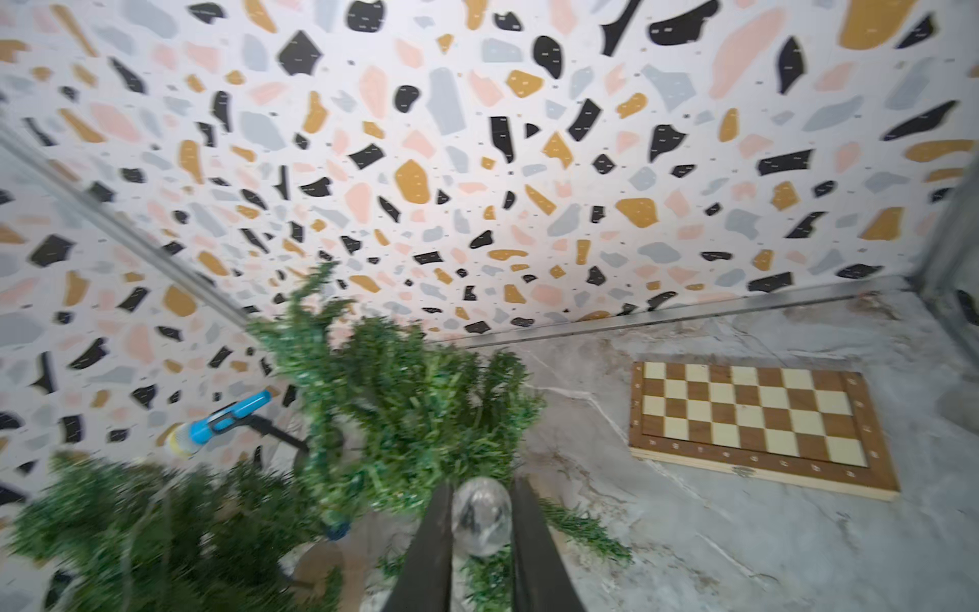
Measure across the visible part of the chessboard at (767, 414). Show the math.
True size: about 12.8 cm
Endpoints: (757, 477), (776, 368)
Size in the image = sqrt((776 - 757)^2 + (477 - 368)^2) = 111 px
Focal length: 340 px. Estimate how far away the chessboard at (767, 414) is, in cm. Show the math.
Distance = focal length * true size / size in the image = 340 * 12.8 / 111 = 39.2 cm
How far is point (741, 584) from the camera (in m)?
0.350
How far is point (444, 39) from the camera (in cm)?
37.1
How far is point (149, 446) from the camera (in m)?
0.652
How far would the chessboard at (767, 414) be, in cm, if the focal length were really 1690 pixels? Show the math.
Distance = focal length * true size / size in the image = 1690 * 12.8 / 111 = 194.9 cm
